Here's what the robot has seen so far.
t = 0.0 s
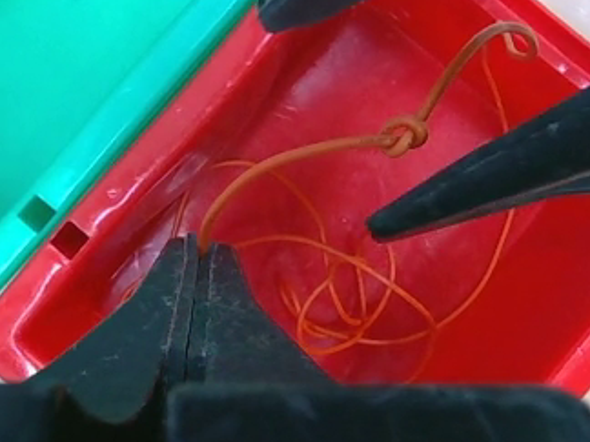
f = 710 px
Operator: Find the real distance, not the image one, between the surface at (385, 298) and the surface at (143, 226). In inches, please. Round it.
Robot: 3
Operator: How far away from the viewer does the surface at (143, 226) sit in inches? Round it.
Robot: 8
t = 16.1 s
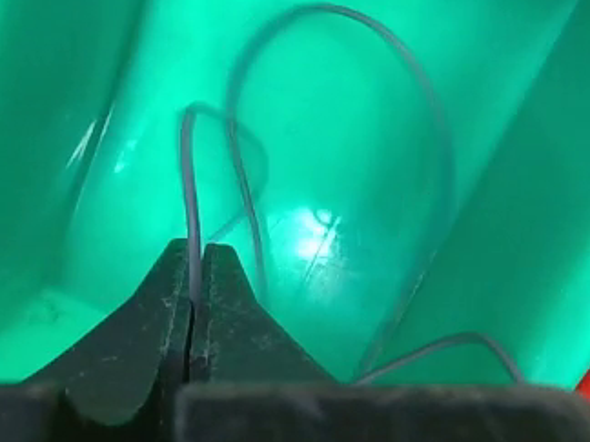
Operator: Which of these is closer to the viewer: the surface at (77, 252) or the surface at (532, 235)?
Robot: surface at (532, 235)
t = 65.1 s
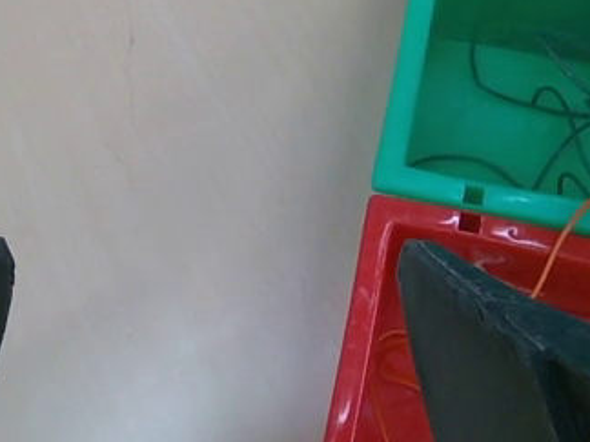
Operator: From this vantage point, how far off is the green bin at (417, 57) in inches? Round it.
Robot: 10
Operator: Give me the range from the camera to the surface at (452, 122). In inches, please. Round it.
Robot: 13
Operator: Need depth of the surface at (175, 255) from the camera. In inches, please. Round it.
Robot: 13
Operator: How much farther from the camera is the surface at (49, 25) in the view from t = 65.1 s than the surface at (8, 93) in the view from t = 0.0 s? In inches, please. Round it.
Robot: 5
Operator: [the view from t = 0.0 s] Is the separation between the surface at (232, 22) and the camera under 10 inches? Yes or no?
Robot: yes
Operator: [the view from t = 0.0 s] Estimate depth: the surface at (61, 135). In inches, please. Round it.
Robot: 9
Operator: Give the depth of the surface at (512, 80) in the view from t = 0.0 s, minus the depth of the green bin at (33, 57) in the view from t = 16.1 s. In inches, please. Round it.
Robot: 4
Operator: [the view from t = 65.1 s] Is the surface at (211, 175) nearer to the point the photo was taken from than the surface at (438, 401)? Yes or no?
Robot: no
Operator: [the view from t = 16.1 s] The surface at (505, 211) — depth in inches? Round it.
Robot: 6
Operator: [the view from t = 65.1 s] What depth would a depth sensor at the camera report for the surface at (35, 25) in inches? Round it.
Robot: 14
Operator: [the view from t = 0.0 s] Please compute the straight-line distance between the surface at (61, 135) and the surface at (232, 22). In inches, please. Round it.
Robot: 4
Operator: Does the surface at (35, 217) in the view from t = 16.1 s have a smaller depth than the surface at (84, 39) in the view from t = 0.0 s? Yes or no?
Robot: yes
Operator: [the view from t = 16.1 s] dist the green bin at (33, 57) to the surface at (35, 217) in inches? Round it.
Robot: 2
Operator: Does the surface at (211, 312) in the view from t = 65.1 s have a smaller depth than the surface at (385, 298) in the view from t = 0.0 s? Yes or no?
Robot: no
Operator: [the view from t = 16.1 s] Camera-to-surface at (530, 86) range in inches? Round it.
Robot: 7
